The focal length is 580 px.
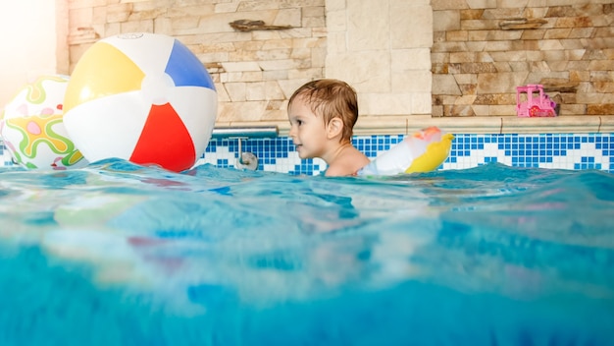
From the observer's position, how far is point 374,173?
2.53 m

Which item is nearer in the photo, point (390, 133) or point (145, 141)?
point (145, 141)

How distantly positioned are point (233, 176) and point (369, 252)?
2185 mm

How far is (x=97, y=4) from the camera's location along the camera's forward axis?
6.61m

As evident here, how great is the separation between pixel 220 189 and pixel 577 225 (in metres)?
1.04

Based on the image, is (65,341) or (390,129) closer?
(65,341)

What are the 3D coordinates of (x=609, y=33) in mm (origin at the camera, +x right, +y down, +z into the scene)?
(2943, -1350, 5617)

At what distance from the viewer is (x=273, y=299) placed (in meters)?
0.88

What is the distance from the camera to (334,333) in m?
0.83

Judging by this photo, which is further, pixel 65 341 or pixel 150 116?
pixel 150 116

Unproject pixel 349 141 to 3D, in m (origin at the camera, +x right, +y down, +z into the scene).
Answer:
(0.25, -0.19, 3.37)

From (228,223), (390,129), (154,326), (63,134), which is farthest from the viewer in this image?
(390,129)

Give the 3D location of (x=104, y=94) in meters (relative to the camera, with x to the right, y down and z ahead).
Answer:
(-0.93, -0.36, 2.67)

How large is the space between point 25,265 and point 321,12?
5295mm

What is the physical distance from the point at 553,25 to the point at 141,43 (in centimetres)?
438

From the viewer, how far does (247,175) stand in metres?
3.19

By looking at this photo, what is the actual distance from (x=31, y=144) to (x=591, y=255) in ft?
10.7

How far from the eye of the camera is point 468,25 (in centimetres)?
577

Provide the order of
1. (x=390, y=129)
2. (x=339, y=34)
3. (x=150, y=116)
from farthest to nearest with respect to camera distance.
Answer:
(x=339, y=34) → (x=390, y=129) → (x=150, y=116)

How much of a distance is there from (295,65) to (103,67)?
3483 mm

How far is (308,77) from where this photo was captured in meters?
6.02

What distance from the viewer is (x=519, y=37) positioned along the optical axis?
225 inches

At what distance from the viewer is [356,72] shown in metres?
5.55
